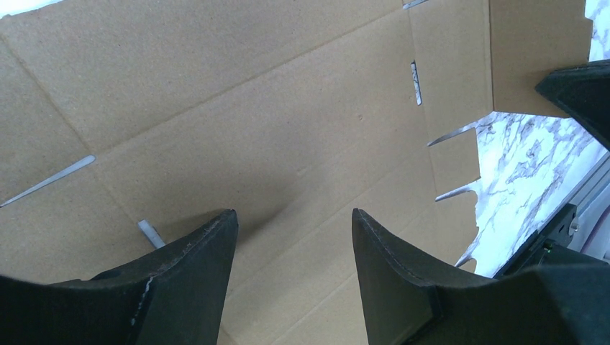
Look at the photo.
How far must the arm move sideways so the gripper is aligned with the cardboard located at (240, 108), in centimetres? 2.4 cm to the left, more or less.
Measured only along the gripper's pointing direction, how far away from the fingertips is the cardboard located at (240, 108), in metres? Approx. 0.035 m.
